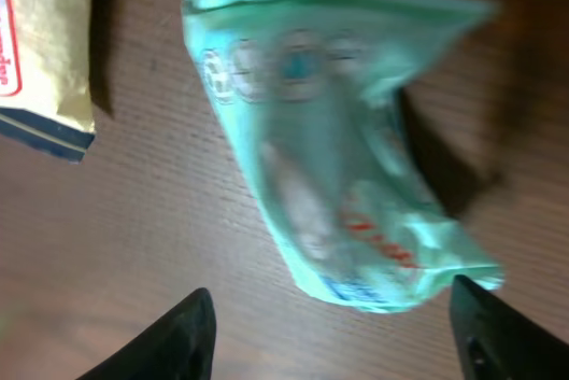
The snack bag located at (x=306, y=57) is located 2.6 inches from the end effector's fingertips.
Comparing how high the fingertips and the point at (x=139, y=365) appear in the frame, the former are higher.
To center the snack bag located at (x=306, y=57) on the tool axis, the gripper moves 0.1 inches left and 2.5 inches up.
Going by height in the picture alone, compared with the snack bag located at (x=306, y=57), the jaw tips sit lower.
